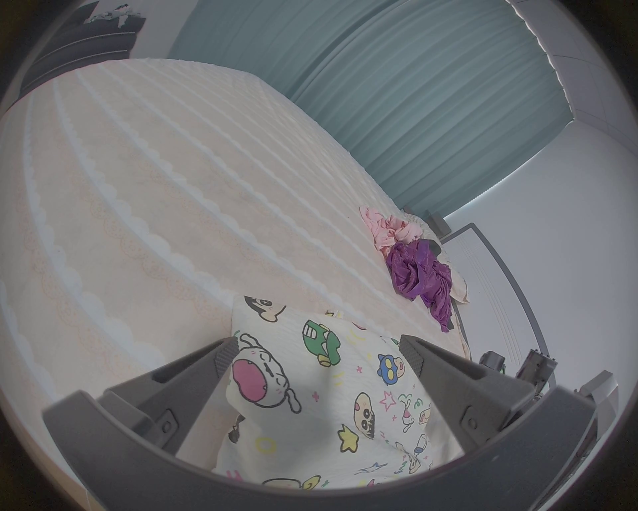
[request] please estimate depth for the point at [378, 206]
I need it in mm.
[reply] 727 mm
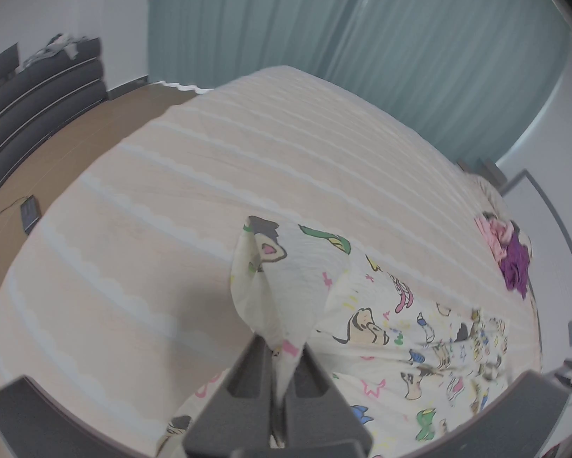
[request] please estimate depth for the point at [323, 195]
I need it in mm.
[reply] 249 mm
